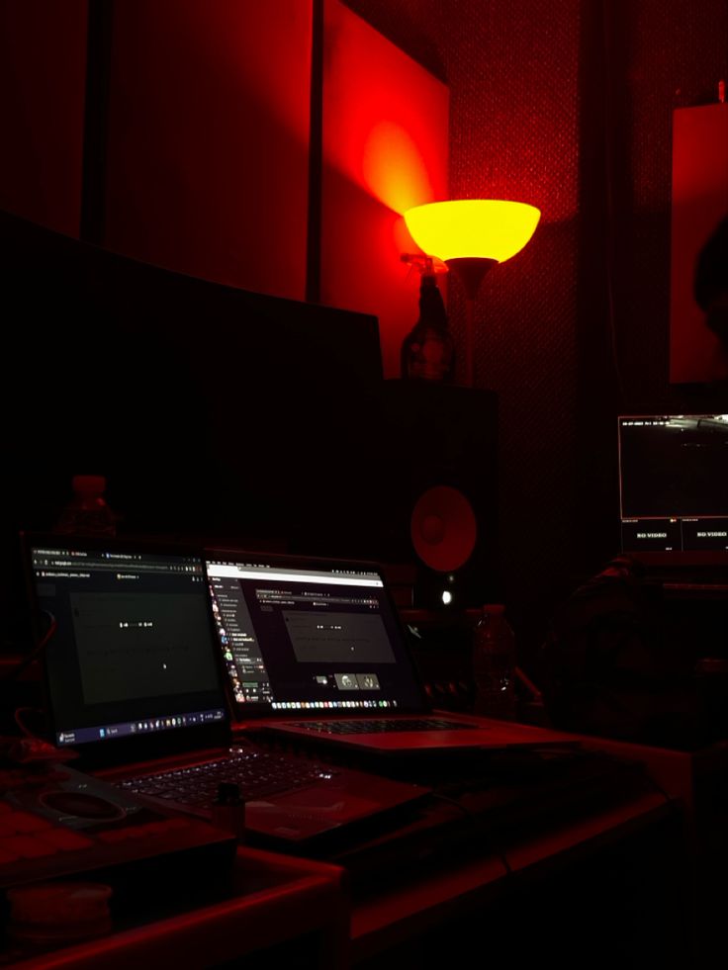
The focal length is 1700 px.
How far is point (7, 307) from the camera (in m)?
2.102
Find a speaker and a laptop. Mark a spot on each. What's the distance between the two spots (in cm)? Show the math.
Speaker: pixel (441, 489), depth ≈ 302.3 cm
Laptop: pixel (171, 693), depth ≈ 201.4 cm
Offset across the image ≈ 43.8 cm
Depth offset = 302.3 − 201.4 = 100.9 cm
Straight-line distance = √(offset across the image² + depth offset²) = √(43.8² + 100.9²) = 110.0 cm
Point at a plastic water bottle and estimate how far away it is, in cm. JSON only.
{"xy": [494, 663], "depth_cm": 276.5}
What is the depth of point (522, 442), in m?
3.737
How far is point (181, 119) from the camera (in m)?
3.013
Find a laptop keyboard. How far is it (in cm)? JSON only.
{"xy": [233, 771], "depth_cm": 192.2}
